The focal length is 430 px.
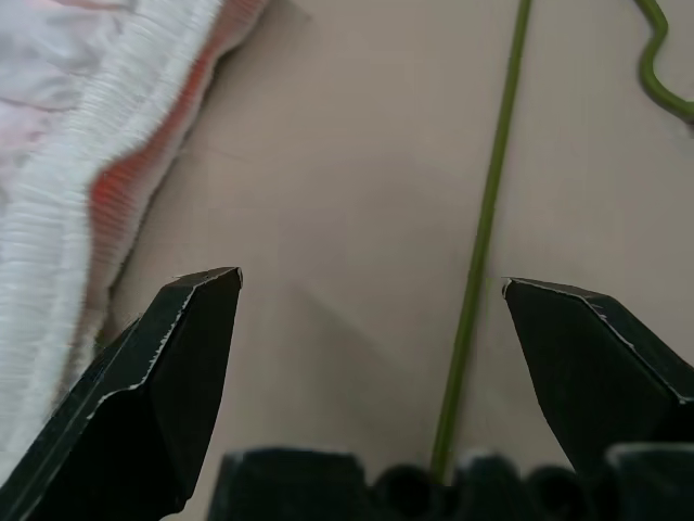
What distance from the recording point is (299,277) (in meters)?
0.130

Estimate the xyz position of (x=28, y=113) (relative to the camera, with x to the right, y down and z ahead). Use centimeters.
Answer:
(-10.0, -4.6, 13.5)

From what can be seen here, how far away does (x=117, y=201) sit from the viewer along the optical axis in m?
0.134

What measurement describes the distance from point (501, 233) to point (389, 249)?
0.119ft

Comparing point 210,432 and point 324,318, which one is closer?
point 210,432

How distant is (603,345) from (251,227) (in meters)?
0.102

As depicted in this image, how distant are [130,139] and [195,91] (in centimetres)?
3.1

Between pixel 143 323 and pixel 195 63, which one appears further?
pixel 195 63

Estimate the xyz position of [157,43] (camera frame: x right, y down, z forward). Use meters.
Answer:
(-0.064, -0.074, 0.147)

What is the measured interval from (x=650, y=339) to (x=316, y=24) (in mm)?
156

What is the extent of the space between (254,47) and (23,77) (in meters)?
0.077

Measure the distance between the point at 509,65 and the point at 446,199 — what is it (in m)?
0.063

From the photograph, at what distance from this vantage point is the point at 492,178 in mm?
144

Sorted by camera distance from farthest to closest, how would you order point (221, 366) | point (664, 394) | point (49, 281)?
point (49, 281) > point (221, 366) > point (664, 394)

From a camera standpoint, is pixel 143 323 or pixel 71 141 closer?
pixel 143 323

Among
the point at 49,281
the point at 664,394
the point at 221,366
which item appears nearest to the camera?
the point at 664,394

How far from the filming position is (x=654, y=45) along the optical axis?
0.531ft

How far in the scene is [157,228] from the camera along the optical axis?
0.447ft

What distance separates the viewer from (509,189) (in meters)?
0.142

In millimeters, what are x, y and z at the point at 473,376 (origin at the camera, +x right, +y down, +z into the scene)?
(37, 33, 121)

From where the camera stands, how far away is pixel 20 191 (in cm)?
12.4

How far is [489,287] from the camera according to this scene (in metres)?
0.131

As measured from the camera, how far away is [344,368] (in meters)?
0.120
